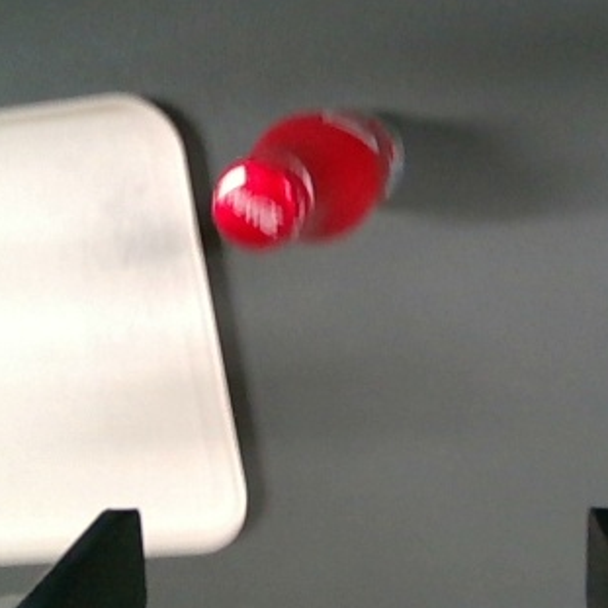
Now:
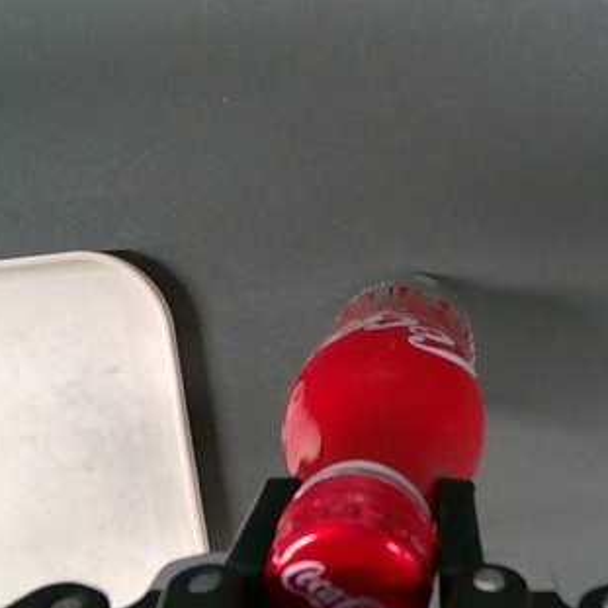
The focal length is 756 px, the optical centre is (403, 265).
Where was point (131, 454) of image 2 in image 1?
[157, 253]
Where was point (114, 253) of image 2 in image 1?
[140, 98]
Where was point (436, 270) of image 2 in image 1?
[380, 109]
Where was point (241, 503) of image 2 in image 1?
[239, 289]
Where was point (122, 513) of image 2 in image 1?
[151, 298]
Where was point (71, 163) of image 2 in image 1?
[105, 30]
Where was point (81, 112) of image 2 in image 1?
out of view
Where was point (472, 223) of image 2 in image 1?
[406, 73]
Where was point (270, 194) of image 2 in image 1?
[255, 52]
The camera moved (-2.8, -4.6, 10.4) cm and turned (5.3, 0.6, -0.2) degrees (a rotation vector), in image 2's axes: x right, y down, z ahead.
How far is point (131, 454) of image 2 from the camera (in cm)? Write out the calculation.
Match in image 1: (157, 253)
Lens distortion: small
Corrected for the turn = (157, 253) rotated by (-5.3, -0.6, 0.2) degrees = (147, 322)
Disparity in y = 322 - 454 = -132 px
Pixels from centre = 322 - 265 = 57 px
Depth = (focal length × move down - pixels from centre × move ahead) / disparity = (756 × (-4.6) - 57 × 10.4) / (-132) = (-3477.6 - 592.8) / (-132) = -4070.4 / (-132) = 30.8 cm
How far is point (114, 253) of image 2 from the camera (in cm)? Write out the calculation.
Match in image 1: (140, 98)
Lens distortion: small
Corrected for the turn = (140, 98) rotated by (-5.3, -0.6, 0.2) degrees = (136, 169)
Disparity in y = 169 - 253 = -84 px
Pixels from centre = 169 - 265 = -96 px
Depth = (focal length × move down - pixels from centre × move ahead) / disparity = (756 × (-4.6) - (-96) × 10.4) / (-84) = (-3477.6 - (-998.4)) / (-84) = -2479.2 / (-84) = 29.5 cm
